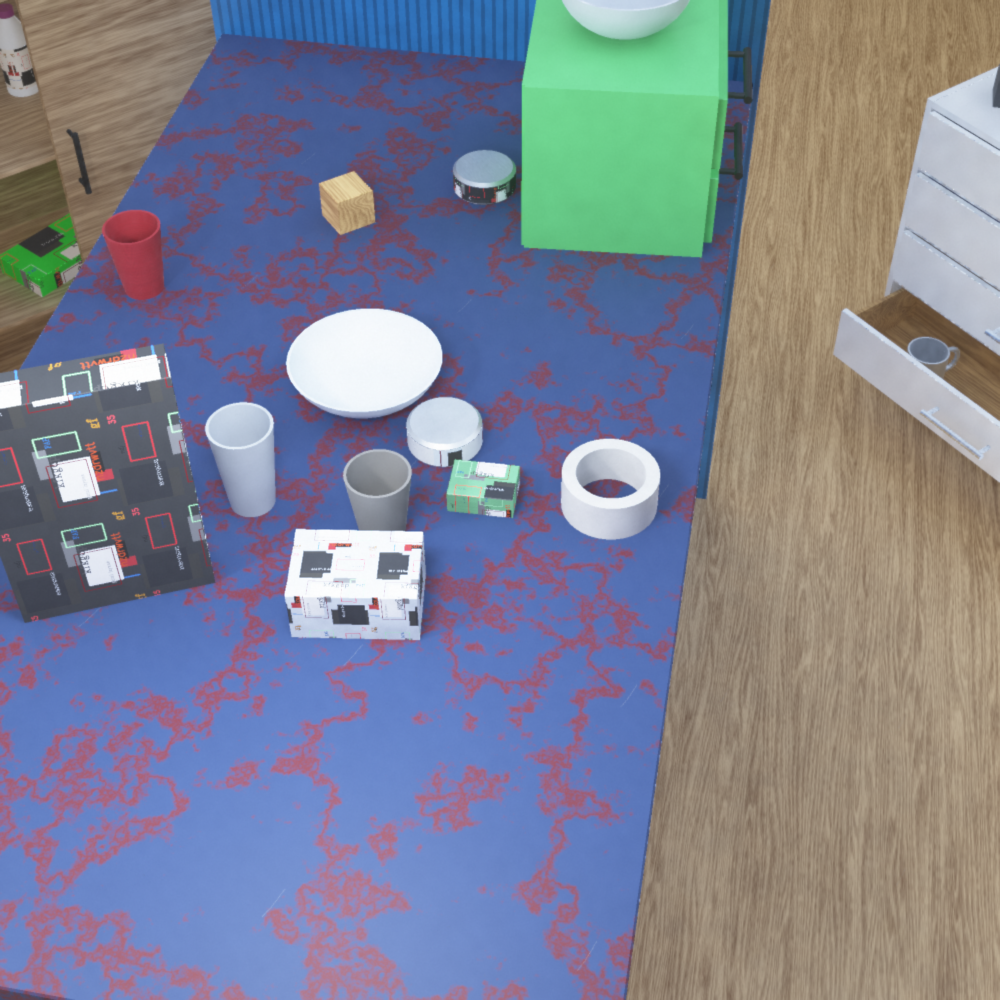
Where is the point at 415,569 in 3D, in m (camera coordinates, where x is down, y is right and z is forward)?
(0.069, -0.084, 1.532)

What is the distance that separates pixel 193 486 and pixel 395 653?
0.26 m

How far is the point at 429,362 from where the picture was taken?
1.81m

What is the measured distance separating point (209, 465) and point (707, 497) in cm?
138.8

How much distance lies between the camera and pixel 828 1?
419.7 cm

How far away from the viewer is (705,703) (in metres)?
2.59

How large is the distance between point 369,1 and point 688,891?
142.4cm

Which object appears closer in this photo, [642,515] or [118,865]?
[118,865]

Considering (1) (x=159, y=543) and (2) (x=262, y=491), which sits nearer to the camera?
(1) (x=159, y=543)

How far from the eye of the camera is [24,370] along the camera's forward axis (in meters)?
1.41

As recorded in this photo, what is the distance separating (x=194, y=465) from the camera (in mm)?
1728

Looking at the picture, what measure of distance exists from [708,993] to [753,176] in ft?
6.76

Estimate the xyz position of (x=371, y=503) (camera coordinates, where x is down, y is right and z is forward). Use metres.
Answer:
(0.004, -0.132, 1.580)

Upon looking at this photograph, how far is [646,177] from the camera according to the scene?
1.90m

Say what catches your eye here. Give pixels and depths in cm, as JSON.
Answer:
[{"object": "block", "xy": [347, 202], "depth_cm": 199.1}, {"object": "bowl", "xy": [364, 362], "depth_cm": 184.0}]

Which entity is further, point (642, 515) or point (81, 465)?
point (642, 515)

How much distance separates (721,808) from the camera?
2445 millimetres

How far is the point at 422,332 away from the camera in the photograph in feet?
5.98
